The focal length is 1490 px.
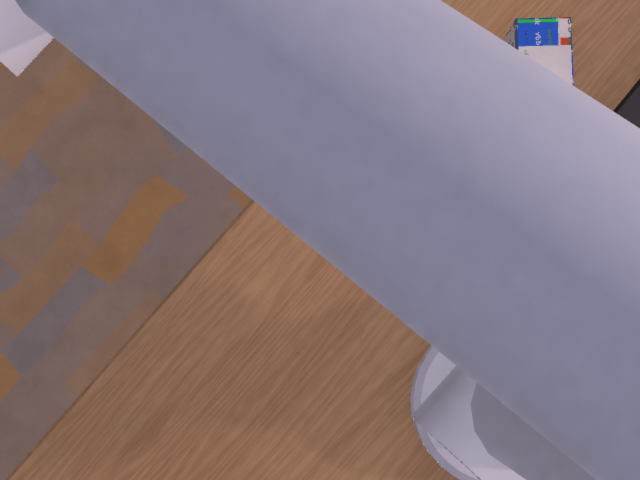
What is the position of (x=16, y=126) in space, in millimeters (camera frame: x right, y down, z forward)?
(-358, -134, 1763)

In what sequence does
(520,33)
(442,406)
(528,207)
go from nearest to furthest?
(528,207) → (442,406) → (520,33)

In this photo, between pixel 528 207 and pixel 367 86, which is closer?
pixel 528 207

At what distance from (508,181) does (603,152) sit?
17 millimetres

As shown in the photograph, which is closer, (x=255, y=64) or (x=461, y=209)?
(x=461, y=209)

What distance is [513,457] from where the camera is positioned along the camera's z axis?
23.73 inches

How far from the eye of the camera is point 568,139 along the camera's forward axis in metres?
0.258

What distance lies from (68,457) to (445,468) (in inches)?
8.38

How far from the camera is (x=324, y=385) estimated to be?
0.847 meters

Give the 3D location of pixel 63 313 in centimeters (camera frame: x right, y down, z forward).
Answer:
(-30.0, 8.6, 174.6)

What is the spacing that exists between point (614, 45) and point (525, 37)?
4.43 inches

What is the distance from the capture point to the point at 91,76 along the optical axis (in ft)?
5.798

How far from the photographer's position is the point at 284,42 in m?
0.284

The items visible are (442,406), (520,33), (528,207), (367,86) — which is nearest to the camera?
(528,207)

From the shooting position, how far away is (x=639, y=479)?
0.243 meters

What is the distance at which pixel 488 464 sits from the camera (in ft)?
2.306

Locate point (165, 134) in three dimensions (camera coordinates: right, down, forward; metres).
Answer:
(-0.182, -0.124, 1.762)

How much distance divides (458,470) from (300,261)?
148mm

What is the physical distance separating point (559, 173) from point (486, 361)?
0.035 meters

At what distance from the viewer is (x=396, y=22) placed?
11.06 inches

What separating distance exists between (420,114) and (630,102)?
582 millimetres

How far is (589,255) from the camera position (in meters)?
0.245

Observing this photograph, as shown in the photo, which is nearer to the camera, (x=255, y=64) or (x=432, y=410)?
(x=255, y=64)
